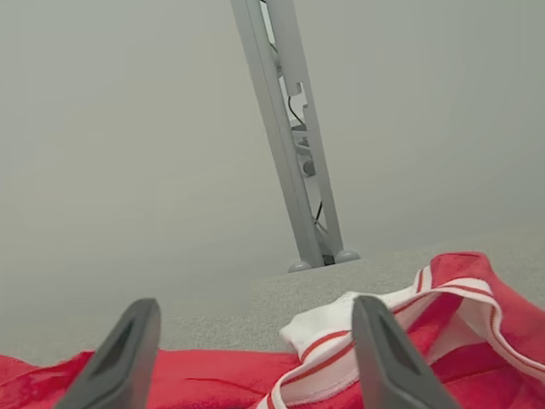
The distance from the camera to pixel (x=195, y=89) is 66 cm.
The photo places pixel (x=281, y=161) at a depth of 68 cm.
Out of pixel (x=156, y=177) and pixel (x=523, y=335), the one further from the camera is pixel (x=156, y=177).
